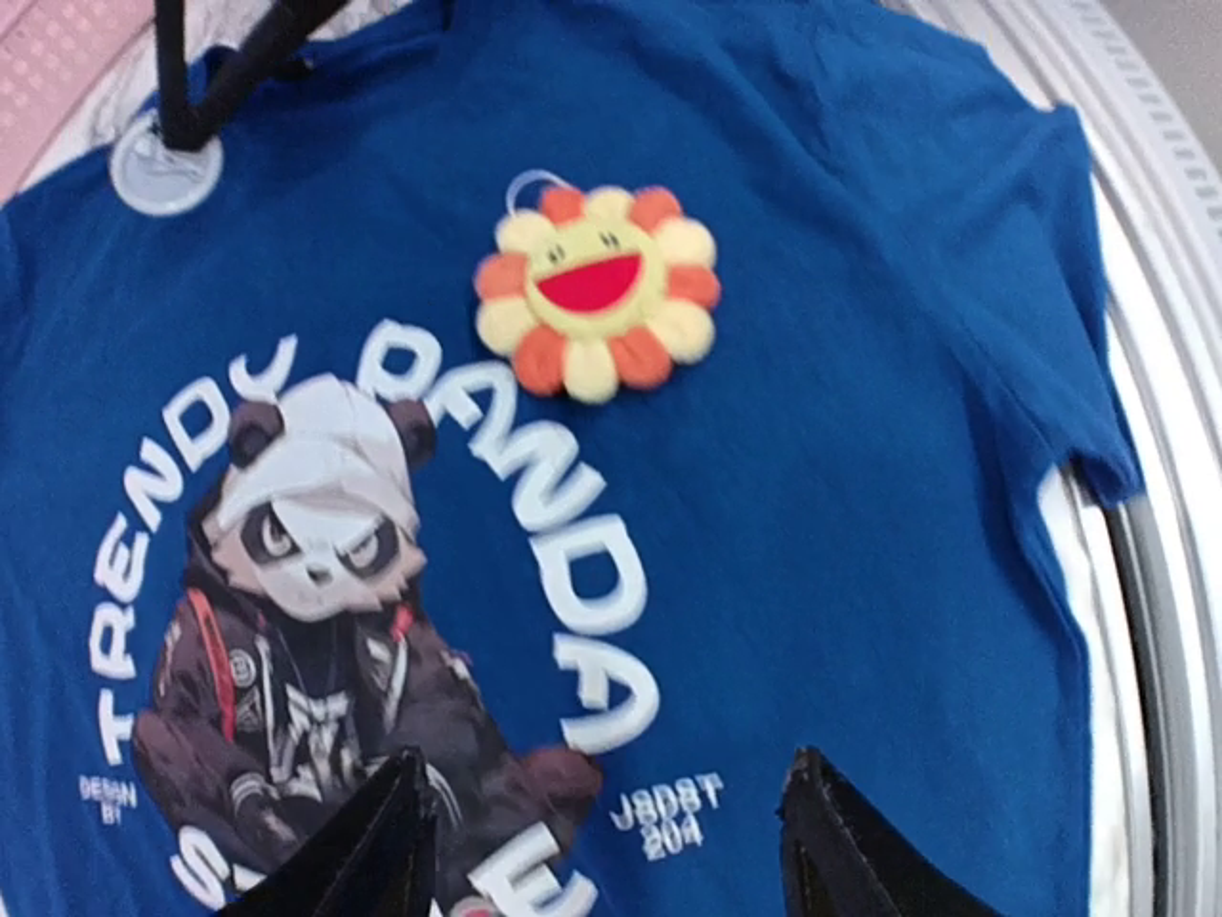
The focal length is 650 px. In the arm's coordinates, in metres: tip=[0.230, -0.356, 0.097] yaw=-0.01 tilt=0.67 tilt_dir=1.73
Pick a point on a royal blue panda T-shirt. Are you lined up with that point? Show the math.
Royal blue panda T-shirt: pixel (579, 419)
Where the gripper would land if it went straight down: (643, 706)
Error right in the image: about -0.018 m
Error up in the image: about 0.081 m
Image right, in the arm's axes = (cos(yaw), sin(yaw)) = (cos(-0.01), sin(-0.01)) = (1.000, -0.010)
Image up, in the arm's axes = (-sin(yaw), cos(yaw)) = (0.010, 1.000)
Move = error right * image right + error up * image up = -0.018 * (1.000, -0.010) + 0.081 * (0.010, 1.000) = (-0.017, 0.081) m
New position = tip + move = (0.230, -0.356) + (-0.017, 0.081) = (0.213, -0.275) m
Length of the move = sqrt((-0.017)^2 + 0.081^2) = 0.083 m
Lined up (within 0.02 m)? 0.083 >= 0.02, so no
